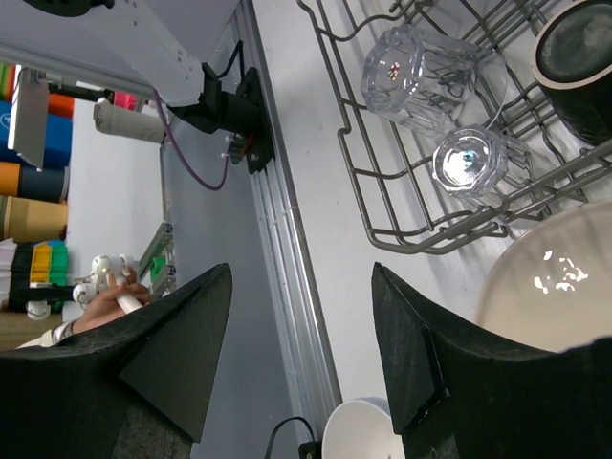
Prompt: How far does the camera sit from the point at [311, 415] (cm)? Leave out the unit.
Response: 47.3

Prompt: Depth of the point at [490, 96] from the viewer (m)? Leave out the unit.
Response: 0.316

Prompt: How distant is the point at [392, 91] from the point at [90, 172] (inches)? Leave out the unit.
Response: 108.1

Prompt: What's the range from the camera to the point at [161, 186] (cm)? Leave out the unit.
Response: 114.4

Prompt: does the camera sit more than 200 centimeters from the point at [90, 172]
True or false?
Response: true

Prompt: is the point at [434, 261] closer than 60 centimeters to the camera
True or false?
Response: true

